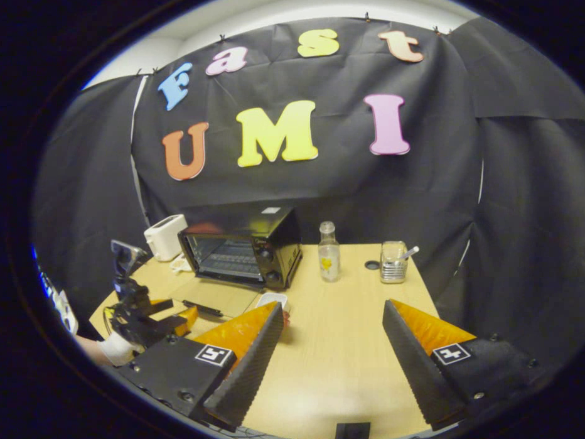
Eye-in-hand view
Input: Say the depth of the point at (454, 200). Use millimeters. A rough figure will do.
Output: About 648 mm.
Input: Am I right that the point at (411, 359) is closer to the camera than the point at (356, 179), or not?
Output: Yes.
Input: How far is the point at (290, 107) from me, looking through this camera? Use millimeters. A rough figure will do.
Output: About 734 mm.
